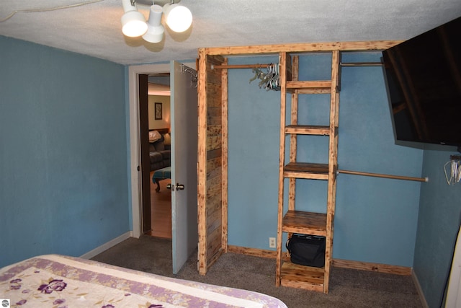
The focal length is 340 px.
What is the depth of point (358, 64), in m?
3.098
